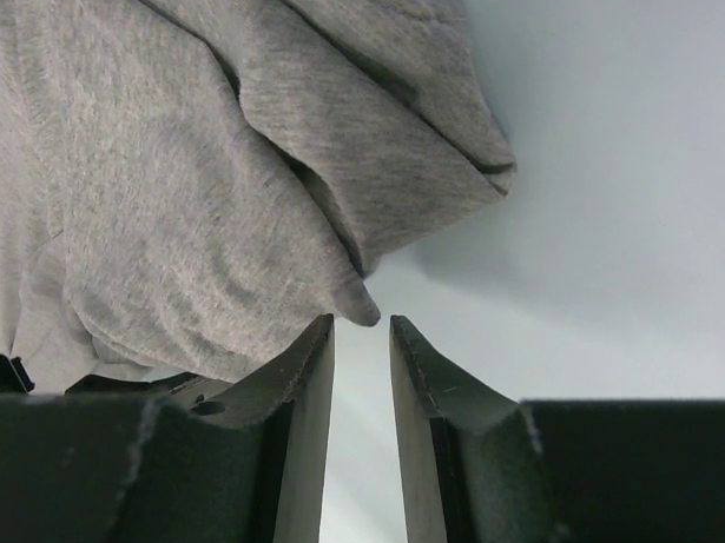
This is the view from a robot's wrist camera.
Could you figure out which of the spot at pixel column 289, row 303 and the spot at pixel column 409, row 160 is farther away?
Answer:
spot at pixel column 289, row 303
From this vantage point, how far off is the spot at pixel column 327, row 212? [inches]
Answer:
6
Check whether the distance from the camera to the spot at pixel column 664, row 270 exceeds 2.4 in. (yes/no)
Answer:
yes
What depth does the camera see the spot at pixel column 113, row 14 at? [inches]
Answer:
6
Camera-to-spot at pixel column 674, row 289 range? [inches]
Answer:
6
